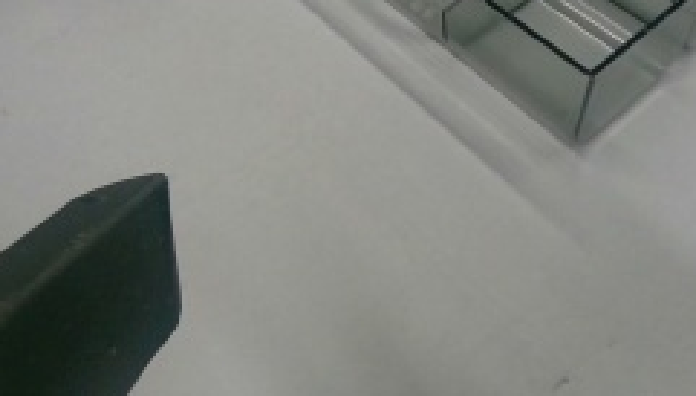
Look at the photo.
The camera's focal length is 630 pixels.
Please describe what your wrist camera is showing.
I see a mostly bare, light grey surface. A clear, transparent box with dark edges is partly in view at the top right, and a dark gripper finger comes in from the lower left.
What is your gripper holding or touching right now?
Nothing that I can see.
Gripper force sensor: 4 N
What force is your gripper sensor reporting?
My gripper force sensor reads 4 N.
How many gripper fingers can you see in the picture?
Just one.
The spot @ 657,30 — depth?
Roughly 177 millimetres.
